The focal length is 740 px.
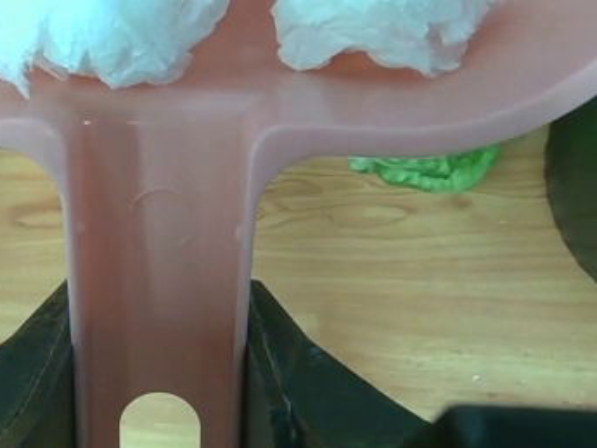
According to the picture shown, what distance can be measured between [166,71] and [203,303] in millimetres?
35

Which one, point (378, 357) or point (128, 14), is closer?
point (128, 14)

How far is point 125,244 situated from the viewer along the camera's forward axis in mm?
103

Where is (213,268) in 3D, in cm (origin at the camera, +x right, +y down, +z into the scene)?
(-1.2, 0.6, 10.6)

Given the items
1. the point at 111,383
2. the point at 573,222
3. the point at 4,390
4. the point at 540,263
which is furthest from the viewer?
the point at 540,263

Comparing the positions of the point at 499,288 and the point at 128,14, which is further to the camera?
the point at 499,288

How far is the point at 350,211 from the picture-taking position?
461 millimetres

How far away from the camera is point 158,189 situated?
0.335 ft

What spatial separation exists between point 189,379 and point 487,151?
0.332 metres

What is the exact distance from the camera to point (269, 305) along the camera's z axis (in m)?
0.125

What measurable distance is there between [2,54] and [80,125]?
0.018 meters

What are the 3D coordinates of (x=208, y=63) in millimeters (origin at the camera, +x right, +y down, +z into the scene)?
(-14, -25, 115)

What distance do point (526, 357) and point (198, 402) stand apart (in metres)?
0.369

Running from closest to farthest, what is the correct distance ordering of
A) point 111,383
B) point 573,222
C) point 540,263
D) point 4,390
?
point 4,390
point 111,383
point 573,222
point 540,263

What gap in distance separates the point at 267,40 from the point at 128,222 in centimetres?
3.7

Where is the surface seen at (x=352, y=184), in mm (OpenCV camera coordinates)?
(30, -24, 462)

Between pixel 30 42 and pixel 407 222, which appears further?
pixel 407 222

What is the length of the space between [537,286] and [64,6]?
15.39 inches

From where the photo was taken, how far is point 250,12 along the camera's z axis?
0.116 metres

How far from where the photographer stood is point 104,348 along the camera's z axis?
0.349 feet

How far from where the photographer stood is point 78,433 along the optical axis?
0.360 ft

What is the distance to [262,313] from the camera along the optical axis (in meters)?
0.120

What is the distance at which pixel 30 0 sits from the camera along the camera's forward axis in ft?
0.330
